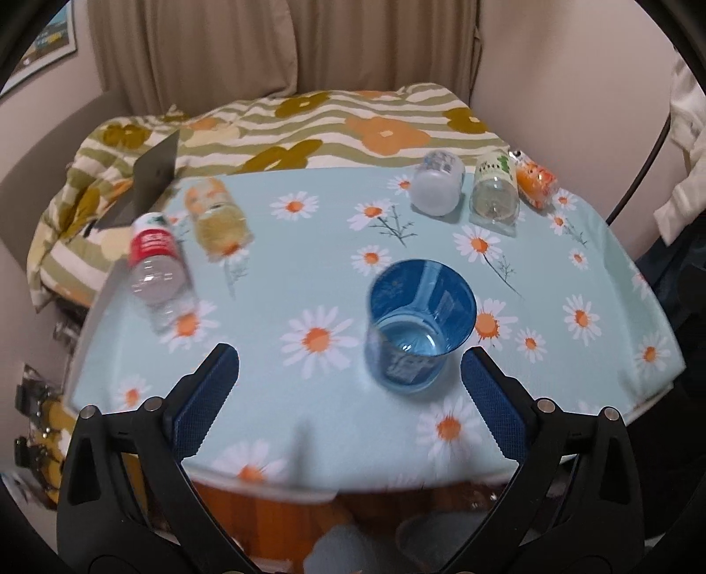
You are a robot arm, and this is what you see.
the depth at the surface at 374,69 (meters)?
1.208 meters
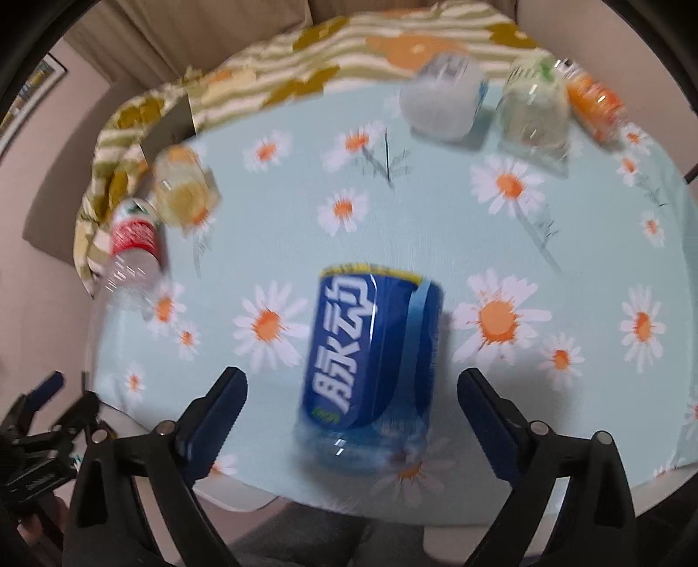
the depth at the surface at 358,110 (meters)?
0.223 meters
